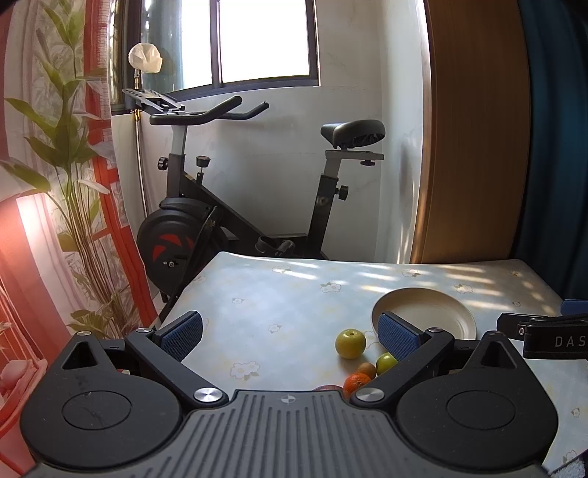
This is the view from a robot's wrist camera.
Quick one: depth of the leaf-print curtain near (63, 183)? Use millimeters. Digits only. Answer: 490
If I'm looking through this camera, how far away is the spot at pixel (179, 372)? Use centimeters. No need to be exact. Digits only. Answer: 7
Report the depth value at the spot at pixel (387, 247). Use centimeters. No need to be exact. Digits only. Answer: 108
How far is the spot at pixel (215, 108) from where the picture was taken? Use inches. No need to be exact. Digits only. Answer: 26
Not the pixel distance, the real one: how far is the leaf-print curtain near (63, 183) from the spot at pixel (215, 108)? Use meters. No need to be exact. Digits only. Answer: 0.45
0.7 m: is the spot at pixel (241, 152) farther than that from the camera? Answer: yes
